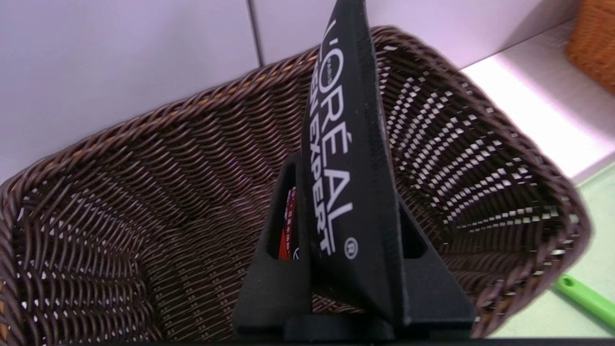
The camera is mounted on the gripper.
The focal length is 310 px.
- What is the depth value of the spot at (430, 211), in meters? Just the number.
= 0.261
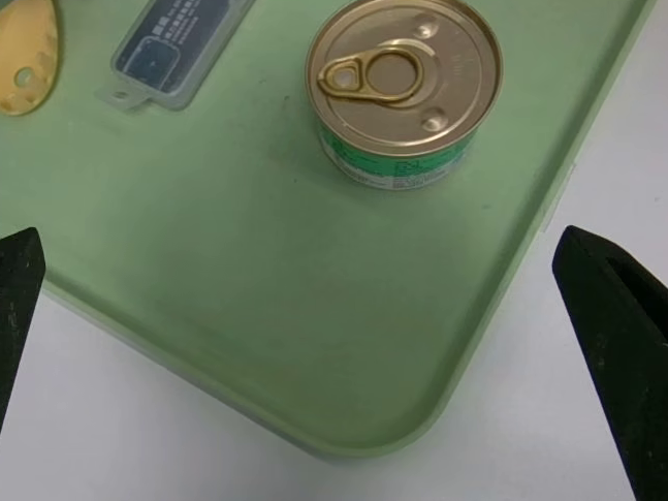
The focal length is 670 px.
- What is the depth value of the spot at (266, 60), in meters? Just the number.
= 0.283
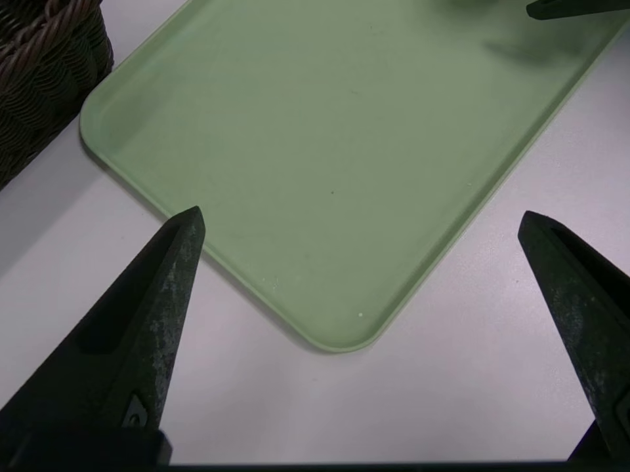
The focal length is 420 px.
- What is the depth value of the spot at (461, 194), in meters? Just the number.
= 0.297
